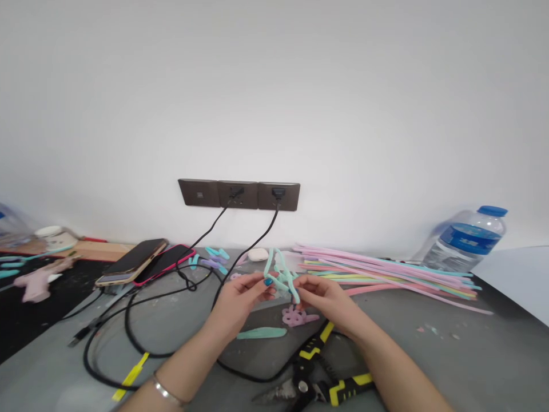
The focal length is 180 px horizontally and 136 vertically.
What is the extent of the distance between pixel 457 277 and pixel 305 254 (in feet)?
0.93

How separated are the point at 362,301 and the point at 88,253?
2.318 ft

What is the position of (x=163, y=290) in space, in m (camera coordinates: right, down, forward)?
(-0.237, 0.238, 0.364)

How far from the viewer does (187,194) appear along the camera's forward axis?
0.38m

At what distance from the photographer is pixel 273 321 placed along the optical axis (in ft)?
1.03

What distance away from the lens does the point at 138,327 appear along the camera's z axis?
0.961ft

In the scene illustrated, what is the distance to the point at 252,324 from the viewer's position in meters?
0.31

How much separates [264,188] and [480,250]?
429mm

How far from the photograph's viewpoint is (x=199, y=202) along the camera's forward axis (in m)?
0.40

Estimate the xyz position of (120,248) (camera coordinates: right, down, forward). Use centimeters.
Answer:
(-46.1, 16.7, 50.7)

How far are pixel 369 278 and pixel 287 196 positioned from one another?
0.28 m

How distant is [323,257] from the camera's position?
416 mm

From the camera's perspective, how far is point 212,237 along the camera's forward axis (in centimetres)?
48.4

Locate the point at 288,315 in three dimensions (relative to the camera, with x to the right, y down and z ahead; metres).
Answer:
(0.025, 0.255, 0.314)

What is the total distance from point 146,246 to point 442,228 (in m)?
0.71

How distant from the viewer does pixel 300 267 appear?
0.40 metres

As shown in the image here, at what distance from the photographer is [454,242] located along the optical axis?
0.37 meters

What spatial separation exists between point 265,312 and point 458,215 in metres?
0.46
